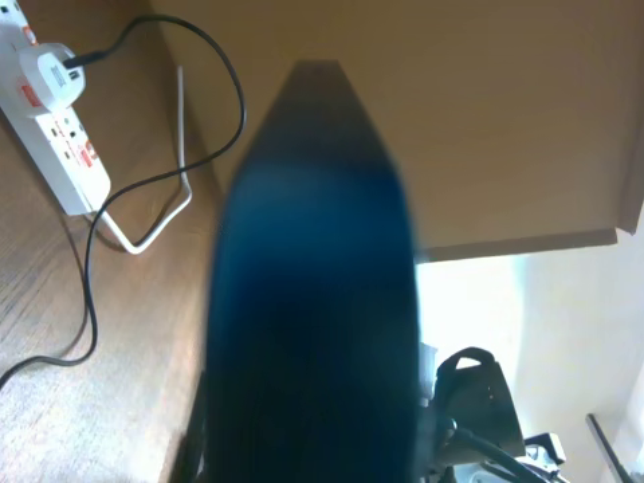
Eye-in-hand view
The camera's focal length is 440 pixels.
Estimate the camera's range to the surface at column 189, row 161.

74.7cm.

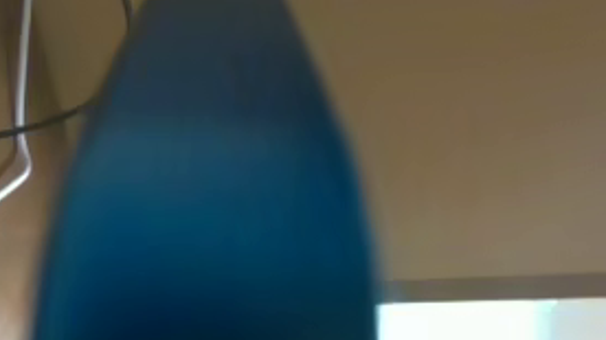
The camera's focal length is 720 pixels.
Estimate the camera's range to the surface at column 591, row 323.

311.8cm.

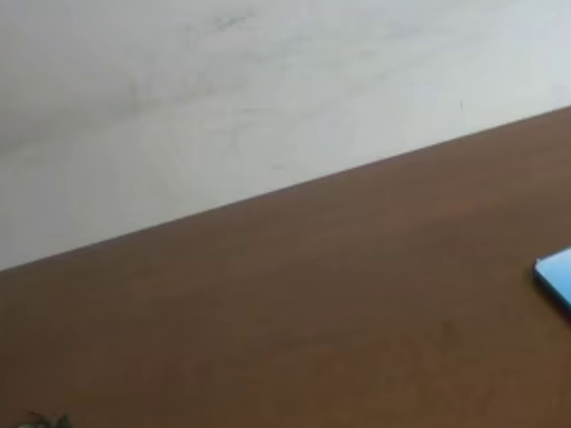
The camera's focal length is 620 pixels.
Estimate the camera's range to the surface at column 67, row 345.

50.9cm.

